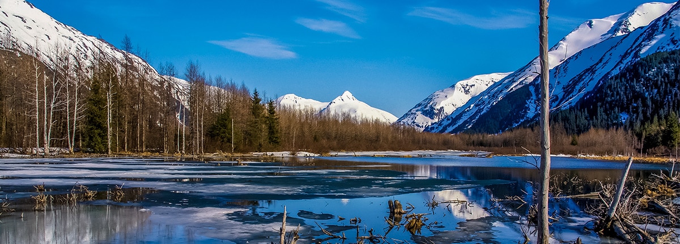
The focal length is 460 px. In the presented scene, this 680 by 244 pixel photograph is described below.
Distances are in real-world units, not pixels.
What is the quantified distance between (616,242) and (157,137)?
59292mm

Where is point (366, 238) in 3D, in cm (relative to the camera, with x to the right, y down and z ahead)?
(56, 242, 956)

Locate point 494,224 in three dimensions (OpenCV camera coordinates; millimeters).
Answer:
(3963, 2639, 11828)

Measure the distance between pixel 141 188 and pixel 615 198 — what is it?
616 inches

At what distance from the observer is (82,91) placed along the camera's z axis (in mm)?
58688

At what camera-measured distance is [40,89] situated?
4781 centimetres

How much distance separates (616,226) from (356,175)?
16.9 meters

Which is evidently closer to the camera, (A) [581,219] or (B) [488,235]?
(B) [488,235]

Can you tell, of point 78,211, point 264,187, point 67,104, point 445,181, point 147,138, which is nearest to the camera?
point 78,211

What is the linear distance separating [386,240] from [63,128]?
5427 cm

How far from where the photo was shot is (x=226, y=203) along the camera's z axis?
14352 millimetres

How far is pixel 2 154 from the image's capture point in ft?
126

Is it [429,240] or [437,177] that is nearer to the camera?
[429,240]

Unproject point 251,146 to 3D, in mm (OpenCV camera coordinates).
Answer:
(-12699, 3449, 66000)

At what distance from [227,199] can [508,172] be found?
25.2m

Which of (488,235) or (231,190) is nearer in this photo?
(488,235)

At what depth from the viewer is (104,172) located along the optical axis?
79.2 feet

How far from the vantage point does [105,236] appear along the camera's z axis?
8953mm

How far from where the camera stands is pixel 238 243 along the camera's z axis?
890 centimetres

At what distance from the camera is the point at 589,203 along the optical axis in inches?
644

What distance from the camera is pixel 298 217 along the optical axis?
40.3 ft

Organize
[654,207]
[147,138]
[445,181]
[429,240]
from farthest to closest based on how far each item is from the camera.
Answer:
[147,138]
[445,181]
[654,207]
[429,240]

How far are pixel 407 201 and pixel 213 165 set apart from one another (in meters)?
20.9
